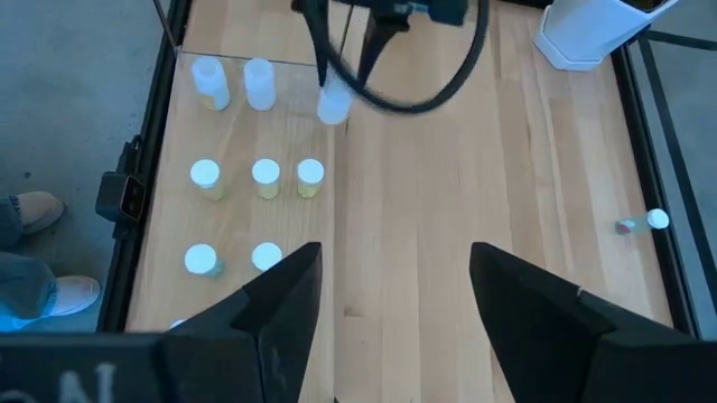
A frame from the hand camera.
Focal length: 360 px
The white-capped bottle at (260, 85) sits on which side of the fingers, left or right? left
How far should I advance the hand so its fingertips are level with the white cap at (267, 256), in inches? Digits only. 7.8
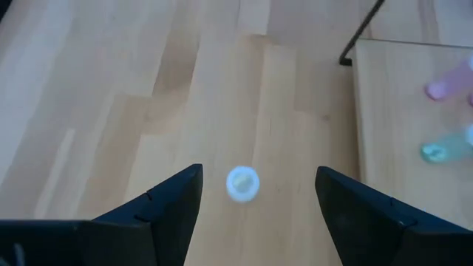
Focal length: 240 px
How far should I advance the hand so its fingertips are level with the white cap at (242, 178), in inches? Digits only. 4.0
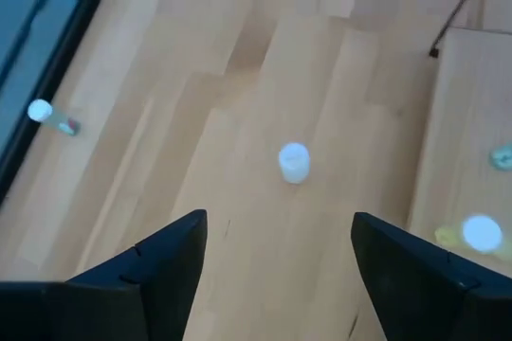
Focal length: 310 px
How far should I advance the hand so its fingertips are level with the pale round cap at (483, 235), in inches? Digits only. 4.2
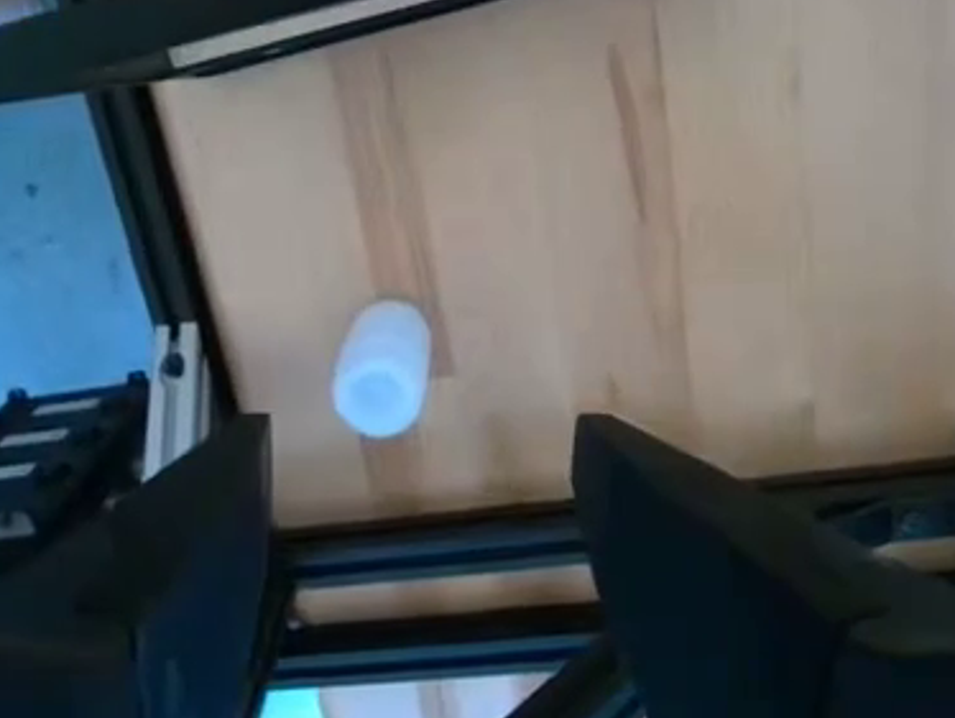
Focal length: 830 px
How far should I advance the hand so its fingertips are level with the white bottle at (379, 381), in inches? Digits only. 6.5
